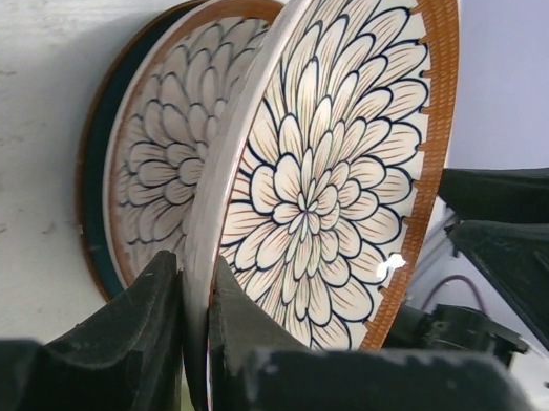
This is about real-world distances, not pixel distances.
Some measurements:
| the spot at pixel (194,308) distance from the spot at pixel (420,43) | 16.6 centimeters |
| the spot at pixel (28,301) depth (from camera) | 22.3 centimeters |
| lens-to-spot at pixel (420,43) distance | 21.2 centimeters |
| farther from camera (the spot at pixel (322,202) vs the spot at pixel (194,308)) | the spot at pixel (322,202) |
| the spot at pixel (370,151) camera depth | 23.9 centimeters |
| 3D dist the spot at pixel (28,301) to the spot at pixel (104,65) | 13.3 centimeters |
